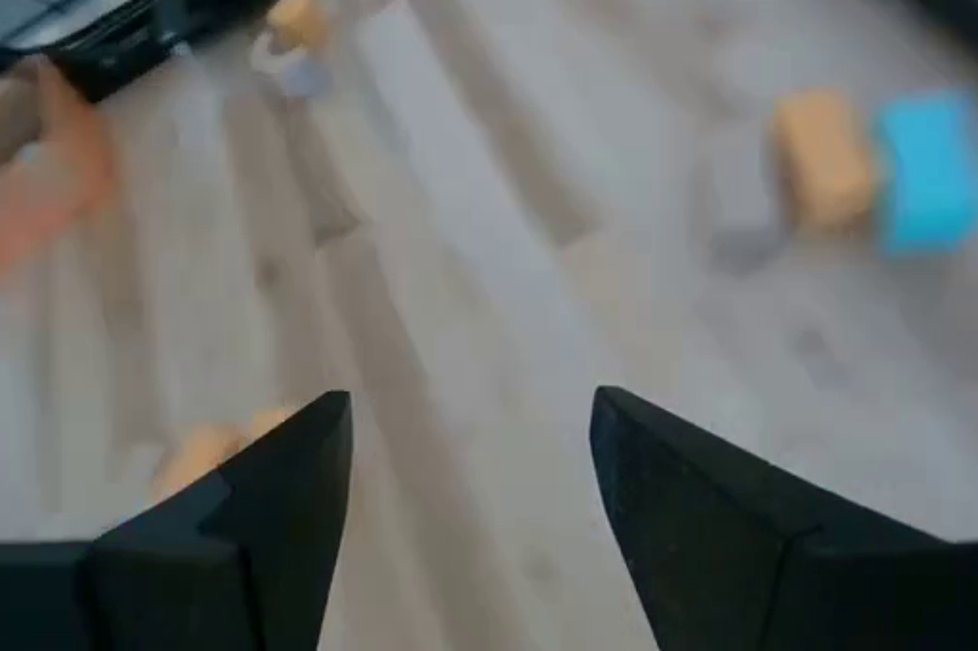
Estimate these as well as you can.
1. Is the orange block seen at (824,146) left or right of the robot hand?
right
2. Estimate how much forward motion is left before the fingertips draw even with the orange block seen at (824,146). Measure in m.
approx. 0.200 meters
3. Does the teal block seen at (935,205) lie left or right of the jaws?
right
